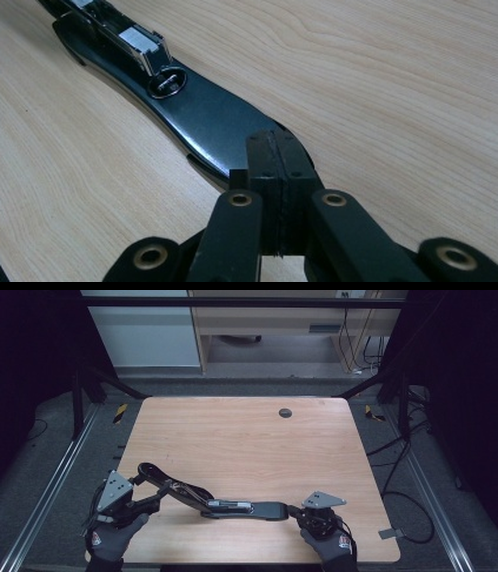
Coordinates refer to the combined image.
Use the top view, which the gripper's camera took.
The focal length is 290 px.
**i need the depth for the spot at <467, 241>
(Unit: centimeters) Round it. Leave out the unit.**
14

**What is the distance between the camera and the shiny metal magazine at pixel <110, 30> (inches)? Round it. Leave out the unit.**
7

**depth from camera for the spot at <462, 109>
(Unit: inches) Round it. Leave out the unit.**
7

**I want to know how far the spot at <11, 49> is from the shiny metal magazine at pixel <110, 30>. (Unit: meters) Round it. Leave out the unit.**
0.14

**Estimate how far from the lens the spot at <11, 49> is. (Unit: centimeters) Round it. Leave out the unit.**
24

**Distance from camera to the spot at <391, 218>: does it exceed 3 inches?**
Yes

